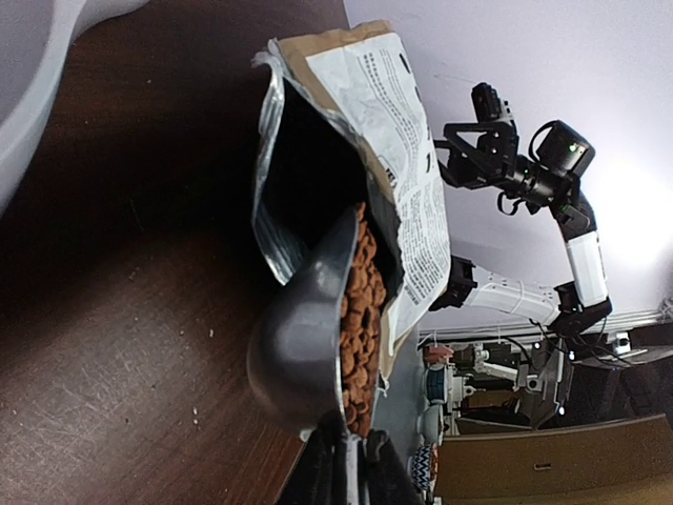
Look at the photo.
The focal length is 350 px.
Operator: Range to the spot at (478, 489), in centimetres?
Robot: ~222.0 cm
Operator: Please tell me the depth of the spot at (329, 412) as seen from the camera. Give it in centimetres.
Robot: ~9.0 cm
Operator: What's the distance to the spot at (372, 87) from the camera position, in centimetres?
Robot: ~21.3 cm
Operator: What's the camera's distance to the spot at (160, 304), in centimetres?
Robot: ~17.6 cm
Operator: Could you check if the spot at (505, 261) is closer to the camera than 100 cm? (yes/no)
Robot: yes
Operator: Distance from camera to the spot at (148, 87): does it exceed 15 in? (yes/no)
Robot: no
